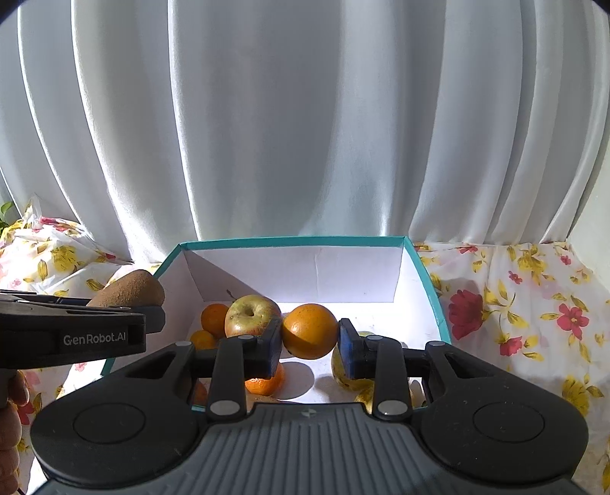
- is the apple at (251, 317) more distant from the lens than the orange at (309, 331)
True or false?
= True
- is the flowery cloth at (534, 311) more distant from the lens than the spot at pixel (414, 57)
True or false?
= True
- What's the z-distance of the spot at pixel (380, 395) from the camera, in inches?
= 2.4
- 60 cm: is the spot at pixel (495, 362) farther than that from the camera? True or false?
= False
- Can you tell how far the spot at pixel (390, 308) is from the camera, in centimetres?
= 36.0
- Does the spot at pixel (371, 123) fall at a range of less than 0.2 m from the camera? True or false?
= False
